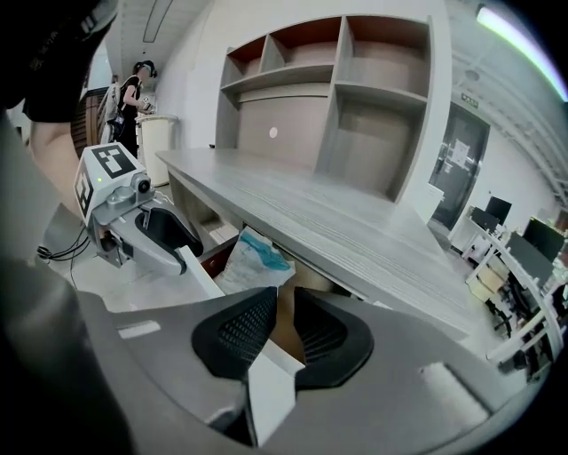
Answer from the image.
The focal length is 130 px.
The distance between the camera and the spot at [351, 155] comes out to 0.411 m.
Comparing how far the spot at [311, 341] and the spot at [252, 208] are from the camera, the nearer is the spot at [311, 341].
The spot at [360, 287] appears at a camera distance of 0.080 m.
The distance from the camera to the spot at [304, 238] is 0.104 m.
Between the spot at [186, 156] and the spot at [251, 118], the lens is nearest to the spot at [186, 156].
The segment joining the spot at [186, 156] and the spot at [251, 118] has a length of 0.436 m.
